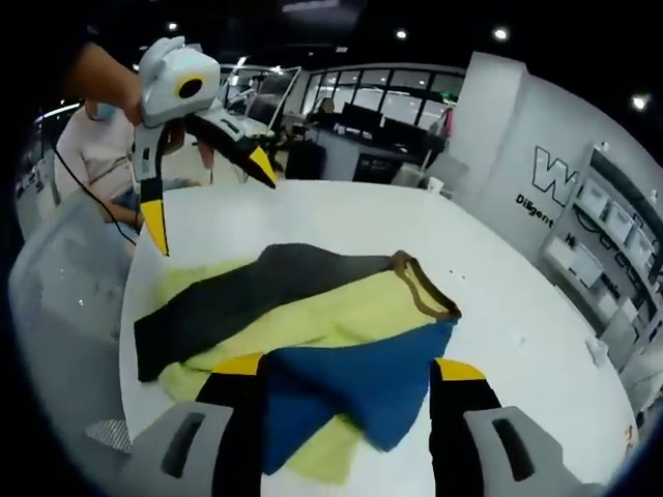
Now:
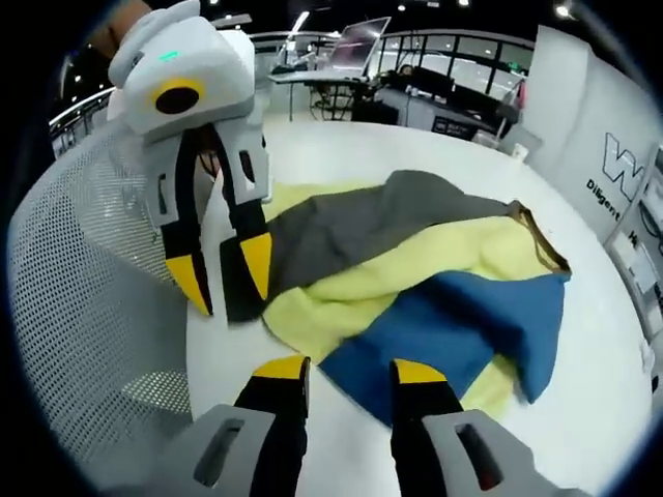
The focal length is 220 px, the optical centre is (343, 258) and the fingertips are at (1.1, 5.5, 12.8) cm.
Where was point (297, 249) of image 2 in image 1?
[177, 332]
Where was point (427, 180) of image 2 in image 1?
[299, 252]
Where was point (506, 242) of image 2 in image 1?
[368, 305]
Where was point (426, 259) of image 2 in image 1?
[265, 338]
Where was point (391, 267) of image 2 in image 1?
[237, 346]
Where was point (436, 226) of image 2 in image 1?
[285, 305]
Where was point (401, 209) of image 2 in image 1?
[264, 287]
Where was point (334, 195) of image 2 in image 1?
[209, 279]
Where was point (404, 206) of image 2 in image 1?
[268, 284]
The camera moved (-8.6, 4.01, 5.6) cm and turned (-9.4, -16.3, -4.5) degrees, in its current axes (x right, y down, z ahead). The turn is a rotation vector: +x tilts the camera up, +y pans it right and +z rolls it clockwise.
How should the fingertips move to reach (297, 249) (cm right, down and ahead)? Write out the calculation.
Match in image 1: (177, 332)
Lens distortion: too large to triangulate
Estimated depth ≈ 16.9 cm
Right of the camera = (x − centre x) × depth / focal length = (297 − 343) × 16.9 / 220 = -3.5 cm
Down from the camera = (y − centre y) × depth / focal length = (249 − 258) × 16.9 / 220 = -0.7 cm
From the fingertips = (right, down, depth) − fingertips = (-3.5, -0.7, 16.9) − (1.1, 5.5, 12.8) = (-4.6, -6.2, 4.1) cm
Between the fingers? no
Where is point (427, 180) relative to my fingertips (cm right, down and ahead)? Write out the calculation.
Match in image 1: (299, 252)
Lens distortion: too large to triangulate
Estimated depth ≈ 26.5 cm
Right of the camera ≈ 11.2 cm
Down from the camera ≈ -10.5 cm
From the fingertips = (right, down, depth) − fingertips = (11.2, -10.5, 26.5) − (1.1, 5.5, 12.8) = (10.1, -16.0, 13.7) cm
Between the fingers? no
